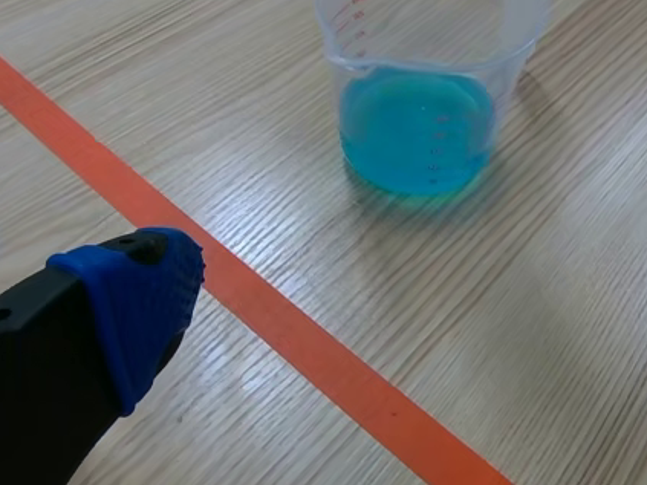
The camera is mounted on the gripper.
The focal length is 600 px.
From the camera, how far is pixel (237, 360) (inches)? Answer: 9.7 inches
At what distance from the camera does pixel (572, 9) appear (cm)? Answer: 37.1 centimeters
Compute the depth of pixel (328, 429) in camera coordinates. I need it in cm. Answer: 22.8 centimeters
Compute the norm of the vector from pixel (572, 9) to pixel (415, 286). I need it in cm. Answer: 23.8 centimeters
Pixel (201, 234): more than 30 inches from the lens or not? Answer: nope
